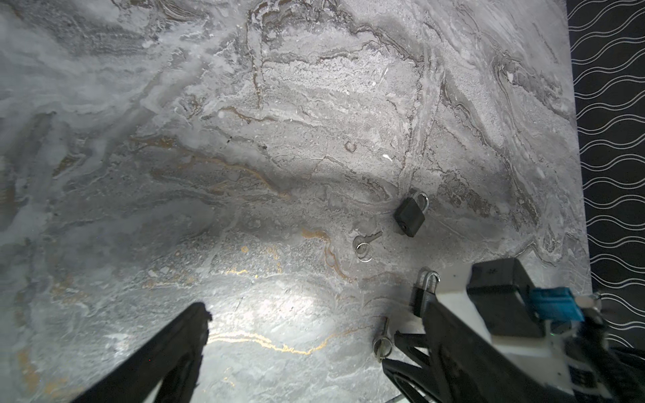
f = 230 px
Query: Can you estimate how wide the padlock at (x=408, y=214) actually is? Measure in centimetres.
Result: 3.4 centimetres.
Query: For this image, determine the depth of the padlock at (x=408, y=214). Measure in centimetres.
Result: 24.9 centimetres.
